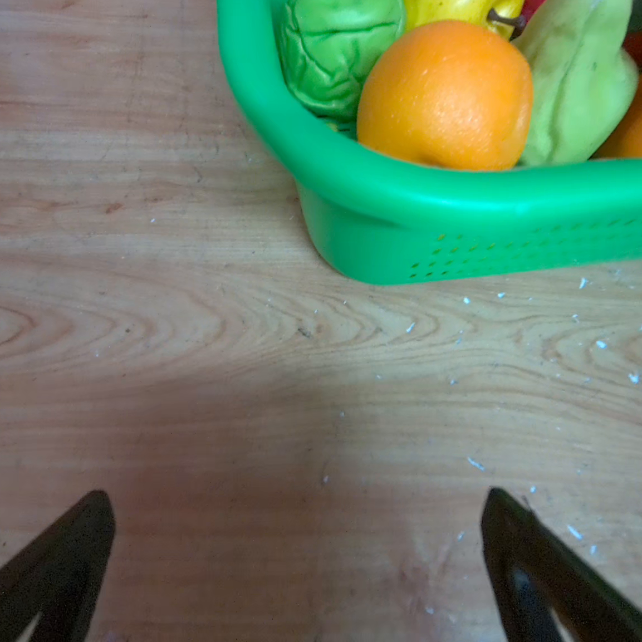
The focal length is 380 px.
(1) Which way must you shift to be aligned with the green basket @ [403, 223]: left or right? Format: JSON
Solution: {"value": "right"}
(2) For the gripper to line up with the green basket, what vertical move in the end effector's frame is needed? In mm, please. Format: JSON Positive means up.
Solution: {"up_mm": 60}
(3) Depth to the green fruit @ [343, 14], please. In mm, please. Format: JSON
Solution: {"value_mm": 178}
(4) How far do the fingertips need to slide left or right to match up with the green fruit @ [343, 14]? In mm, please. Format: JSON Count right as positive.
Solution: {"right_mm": 26}
